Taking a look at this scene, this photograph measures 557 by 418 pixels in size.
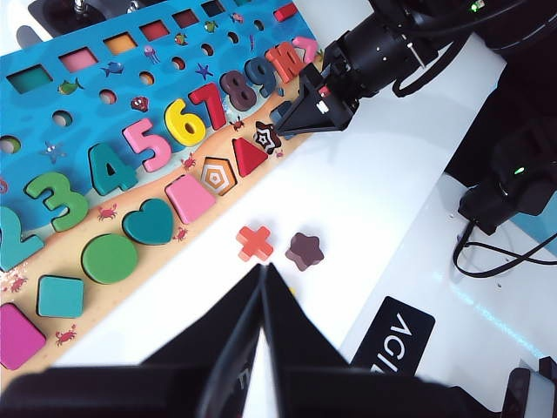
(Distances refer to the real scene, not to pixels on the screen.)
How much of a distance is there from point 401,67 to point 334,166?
0.194 metres

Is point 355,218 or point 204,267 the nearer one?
point 204,267

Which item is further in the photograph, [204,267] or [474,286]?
[474,286]

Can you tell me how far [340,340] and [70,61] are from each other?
0.353m

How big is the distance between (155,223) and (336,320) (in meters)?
0.204

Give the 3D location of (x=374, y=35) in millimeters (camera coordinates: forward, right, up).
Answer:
(309, 69, 136)

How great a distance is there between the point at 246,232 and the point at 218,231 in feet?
0.092

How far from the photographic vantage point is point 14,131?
11.67 inches

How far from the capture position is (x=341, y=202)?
0.479 meters

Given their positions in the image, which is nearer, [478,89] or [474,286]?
[474,286]

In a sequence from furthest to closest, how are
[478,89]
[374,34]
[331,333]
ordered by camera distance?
[478,89], [331,333], [374,34]

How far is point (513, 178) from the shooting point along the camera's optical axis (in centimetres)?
56.8

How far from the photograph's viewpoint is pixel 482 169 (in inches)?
28.92

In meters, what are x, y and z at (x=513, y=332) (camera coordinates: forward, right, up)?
(0.578, 0.332, -0.178)

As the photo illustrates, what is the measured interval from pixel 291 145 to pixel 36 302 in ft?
0.990

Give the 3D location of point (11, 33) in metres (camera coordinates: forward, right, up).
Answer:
(0.347, -0.242, 0.156)

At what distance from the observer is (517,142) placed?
563 millimetres

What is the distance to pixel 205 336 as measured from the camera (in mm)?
77

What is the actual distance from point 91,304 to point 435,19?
1.084 ft

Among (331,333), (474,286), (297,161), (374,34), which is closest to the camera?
(374,34)

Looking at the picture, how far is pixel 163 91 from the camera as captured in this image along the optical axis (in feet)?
1.235

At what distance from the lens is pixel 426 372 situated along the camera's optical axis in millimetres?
476

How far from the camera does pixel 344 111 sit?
31.9cm
